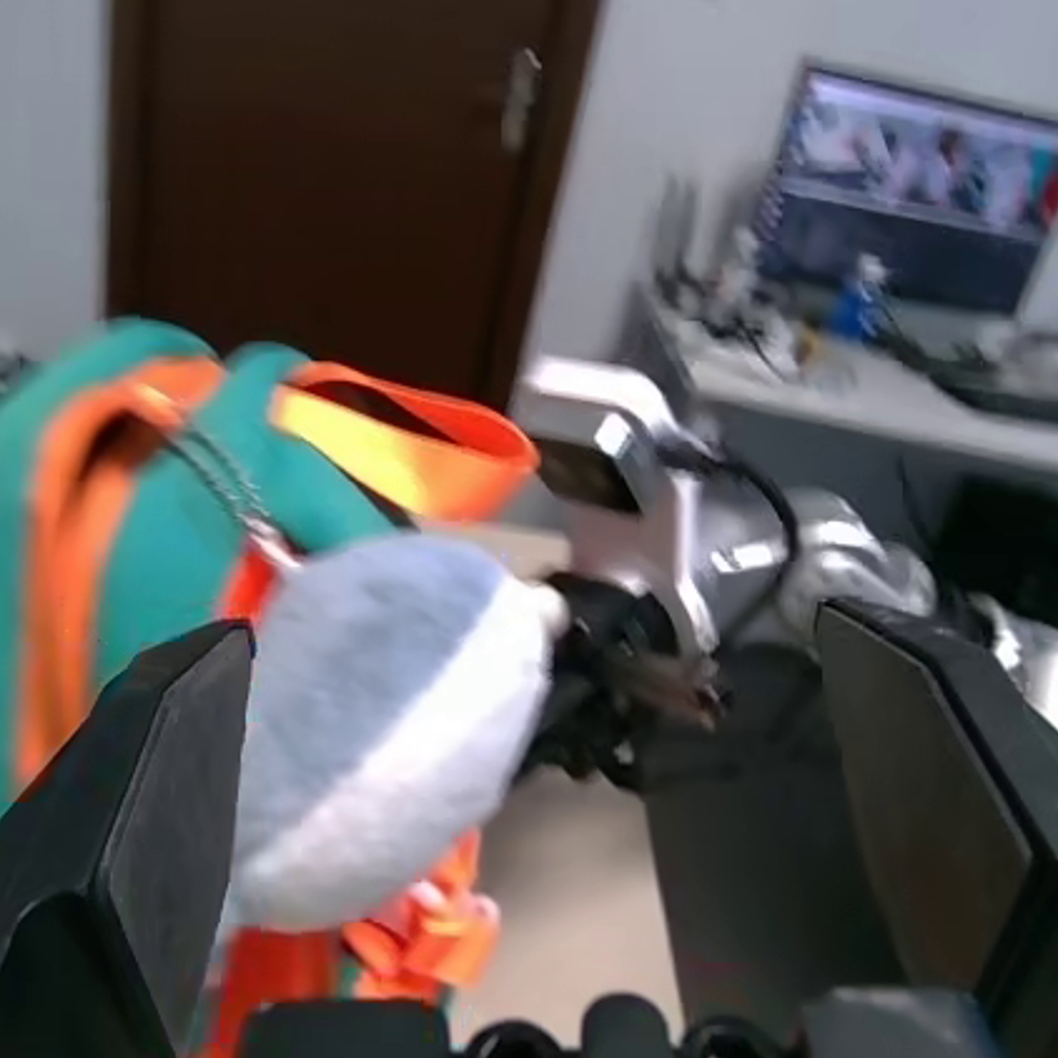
**Question:** real length of the orange strap near 457,477?
A: 3.5 cm
B: 7.2 cm
C: 14.8 cm
**Answer:** B

**Question:** What depth would a depth sensor at the camera report for the orange strap near 457,477?
A: 54.6 cm
B: 27.6 cm
**Answer:** B

